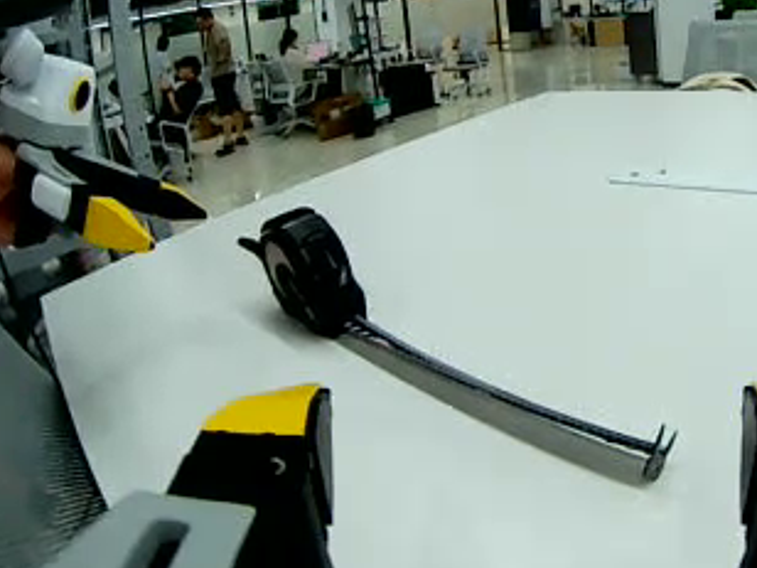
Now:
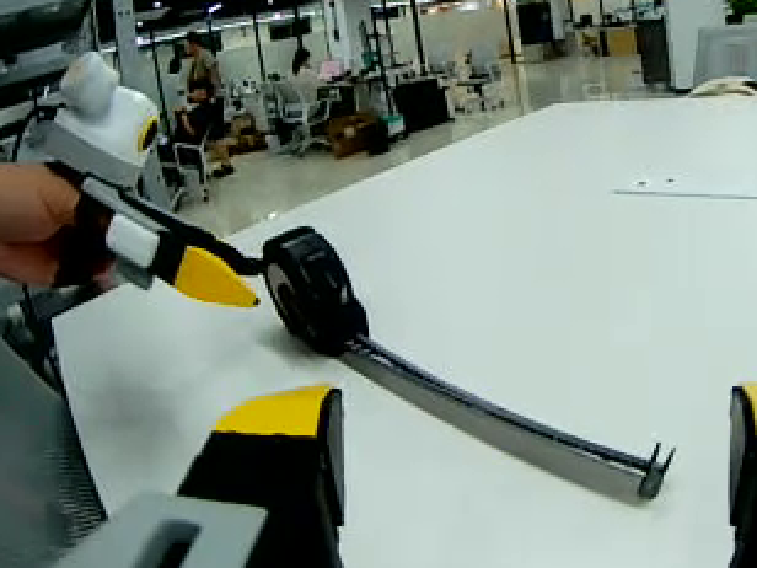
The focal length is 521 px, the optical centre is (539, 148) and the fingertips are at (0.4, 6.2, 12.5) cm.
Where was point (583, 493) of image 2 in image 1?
[585, 474]
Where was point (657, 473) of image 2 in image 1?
[660, 455]
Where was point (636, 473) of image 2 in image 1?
[640, 455]
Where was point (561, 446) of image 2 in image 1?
[564, 428]
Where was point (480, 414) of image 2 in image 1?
[482, 396]
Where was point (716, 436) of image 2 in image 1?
[726, 431]
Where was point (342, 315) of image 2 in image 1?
[341, 297]
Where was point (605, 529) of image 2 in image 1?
[607, 510]
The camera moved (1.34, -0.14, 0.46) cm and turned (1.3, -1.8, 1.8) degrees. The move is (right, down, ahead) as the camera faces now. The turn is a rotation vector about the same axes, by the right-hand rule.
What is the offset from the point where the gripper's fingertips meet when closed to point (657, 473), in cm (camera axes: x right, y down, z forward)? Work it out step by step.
Match in image 1: (660, 455)
Lens distortion: large, but it mostly cancels out here
With the camera's turn undone = (660, 455) rotated by (-1.3, 1.8, -1.8) degrees = (689, 469)
Parallax in x = 689 − 657 = 32 px
Pixels from centre = 689 − 539 = 150 px
Depth = (focal length × move right − pixels from centre × move ahead) ÷ parallax = (521 × 1.34 − 150 × 0.46) ÷ 32 = (698.14 − 69) ÷ 32 = 629.14 ÷ 32 = 19.7 cm
Right of the camera ≈ 5.3 cm
Down from the camera ≈ 14.6 cm
Offset = (right, down, depth) − fingertips = (5.3, 14.6, 19.7) − (0.4, 6.2, 12.5) = (4.9, 8.4, 7.2) cm
Between the fingers? no
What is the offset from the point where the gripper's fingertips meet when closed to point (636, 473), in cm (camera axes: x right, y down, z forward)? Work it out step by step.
Match in image 1: (640, 455)
Lens distortion: large, but it mostly cancels out here
With the camera's turn undone = (640, 455) rotated by (-1.3, 1.8, -1.8) degrees = (669, 470)
Parallax in x = 669 − 636 = 33 px
Pixels from centre = 669 − 539 = 130 px
Depth = (focal length × move right − pixels from centre × move ahead) ÷ parallax = (521 × 1.34 − 130 × 0.46) ÷ 33 = (698.14 − 59.8) ÷ 33 = 638.34 ÷ 33 = 19.3 cm
Right of the camera ≈ 4.2 cm
Down from the camera ≈ 14.2 cm
Offset = (right, down, depth) − fingertips = (4.2, 14.2, 19.3) − (0.4, 6.2, 12.5) = (3.8, 8.0, 6.8) cm
Between the fingers? no
